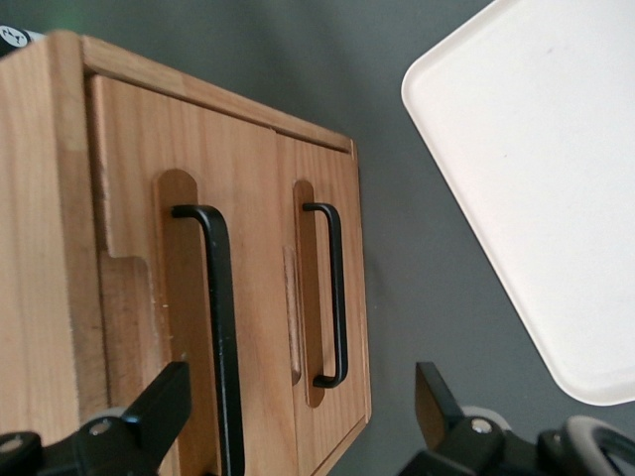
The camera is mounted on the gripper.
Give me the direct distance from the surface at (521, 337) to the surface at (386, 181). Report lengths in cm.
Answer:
Somewhere around 21.9 centimeters.
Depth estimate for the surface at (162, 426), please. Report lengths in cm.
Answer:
It's 11.9 centimeters away.
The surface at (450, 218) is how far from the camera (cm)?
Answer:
41.3 centimeters from the camera.
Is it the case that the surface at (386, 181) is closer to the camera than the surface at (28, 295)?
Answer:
No
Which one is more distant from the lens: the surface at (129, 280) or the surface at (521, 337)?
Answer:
The farther one is the surface at (521, 337).
